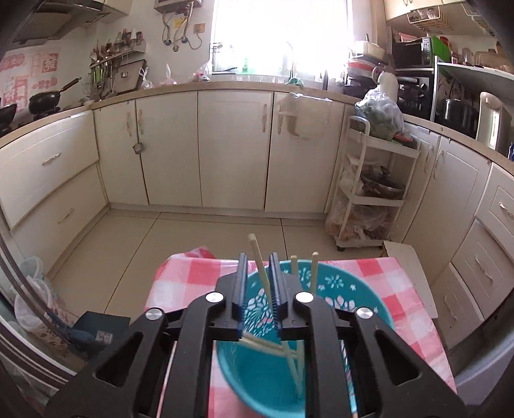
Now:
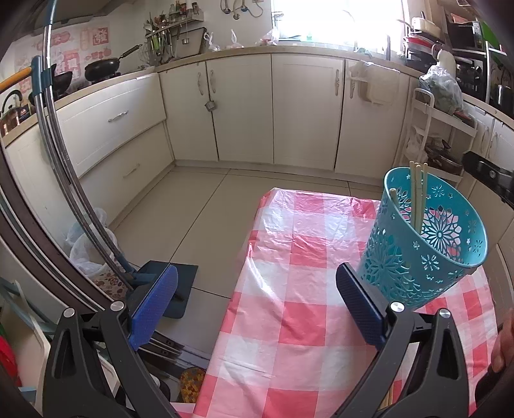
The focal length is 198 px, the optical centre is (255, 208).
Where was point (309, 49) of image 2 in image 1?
[236, 84]
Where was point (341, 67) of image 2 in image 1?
[269, 101]
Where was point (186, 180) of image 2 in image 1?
[118, 225]
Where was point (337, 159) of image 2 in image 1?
[267, 197]
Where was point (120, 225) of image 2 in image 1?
[58, 273]
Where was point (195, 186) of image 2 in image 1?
[126, 232]
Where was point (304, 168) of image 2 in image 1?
[234, 208]
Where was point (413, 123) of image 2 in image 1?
[347, 153]
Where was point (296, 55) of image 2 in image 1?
[223, 91]
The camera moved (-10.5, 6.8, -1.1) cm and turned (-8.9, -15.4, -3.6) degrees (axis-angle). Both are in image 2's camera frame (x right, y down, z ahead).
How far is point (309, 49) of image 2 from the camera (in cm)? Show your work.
In image 1: (236, 84)
Lens distortion: too large to triangulate
Depth by eye ≈ 70.8 cm
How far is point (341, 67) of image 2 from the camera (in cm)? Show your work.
In image 1: (269, 101)
Lens distortion: too large to triangulate
Depth by eye ≈ 72.1 cm
